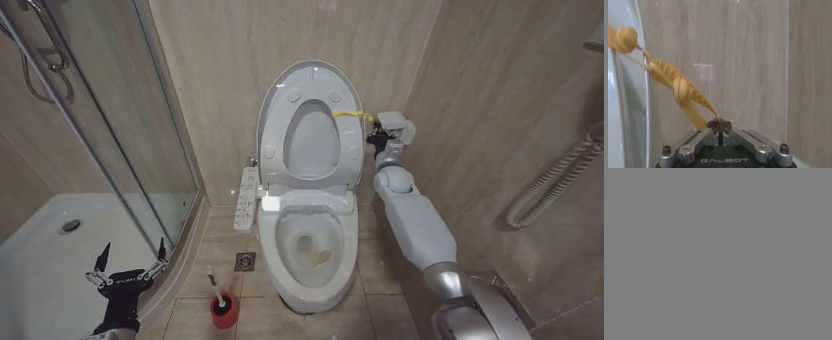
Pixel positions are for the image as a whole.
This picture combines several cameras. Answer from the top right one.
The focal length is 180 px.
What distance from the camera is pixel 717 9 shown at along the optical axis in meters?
0.556

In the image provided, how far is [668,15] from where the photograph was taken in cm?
52.7

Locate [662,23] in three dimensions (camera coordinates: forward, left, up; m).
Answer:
(0.527, 0.181, 0.140)

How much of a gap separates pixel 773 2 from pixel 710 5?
0.215 meters

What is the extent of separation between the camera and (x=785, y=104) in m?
0.584

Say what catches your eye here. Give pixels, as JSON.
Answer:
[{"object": "yellow tie", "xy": [665, 79]}]

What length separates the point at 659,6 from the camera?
0.528 metres

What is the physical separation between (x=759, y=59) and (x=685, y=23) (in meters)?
0.254

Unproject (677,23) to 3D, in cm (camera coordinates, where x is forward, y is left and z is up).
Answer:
(53.7, 13.6, 14.3)

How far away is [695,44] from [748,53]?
0.569ft

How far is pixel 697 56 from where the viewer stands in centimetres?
54.7

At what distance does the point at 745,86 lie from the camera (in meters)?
0.571

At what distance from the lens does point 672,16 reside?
53.0cm

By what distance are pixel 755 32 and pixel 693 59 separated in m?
0.214

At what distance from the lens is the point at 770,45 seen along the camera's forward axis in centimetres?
58.6
